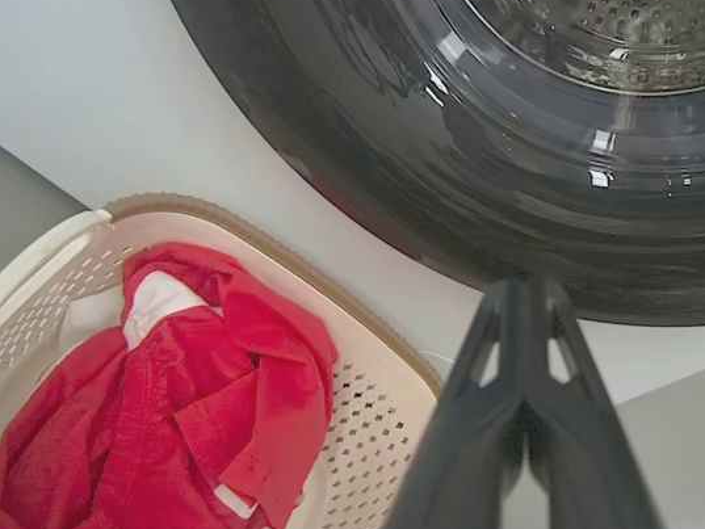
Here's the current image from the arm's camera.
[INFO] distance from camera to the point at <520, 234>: 412 millimetres
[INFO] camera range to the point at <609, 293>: 395 millimetres
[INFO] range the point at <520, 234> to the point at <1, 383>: 311 millimetres
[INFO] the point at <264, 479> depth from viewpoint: 420 millimetres
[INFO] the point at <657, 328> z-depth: 422 millimetres
